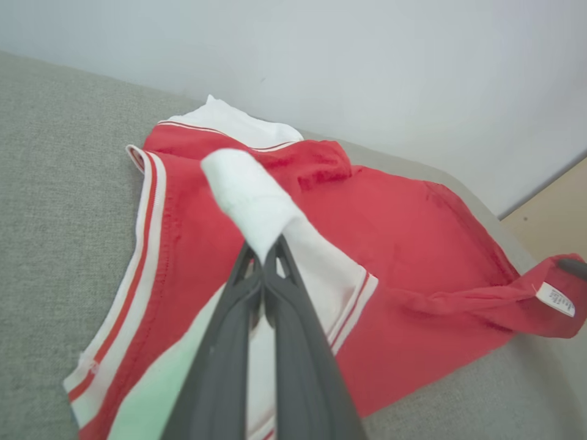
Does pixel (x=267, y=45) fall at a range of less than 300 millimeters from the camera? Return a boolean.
False

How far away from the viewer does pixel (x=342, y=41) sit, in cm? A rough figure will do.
53 centimeters

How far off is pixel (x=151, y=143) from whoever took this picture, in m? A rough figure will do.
0.22 meters

